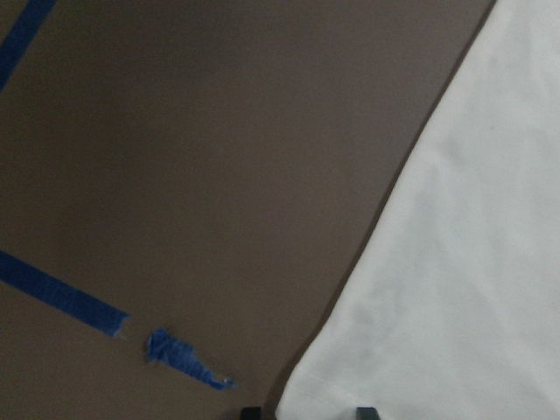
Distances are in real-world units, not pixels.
| Euclidean distance pixel column 523, row 38 to pixel column 461, row 24 | 27 mm |
| Euclidean distance pixel column 303, row 26 to pixel column 58, row 22 | 102 mm |
| Euclidean distance pixel column 3, row 41 to pixel column 544, row 122 | 228 mm |
| pixel column 58, row 22 camera range | 168 mm |
| lens-to-pixel column 523, row 38 distance | 174 mm |
| range to pixel column 461, row 24 | 174 mm |
| pixel column 303, row 26 z distance from camera | 172 mm |
| pixel column 3, row 41 camera distance | 167 mm |
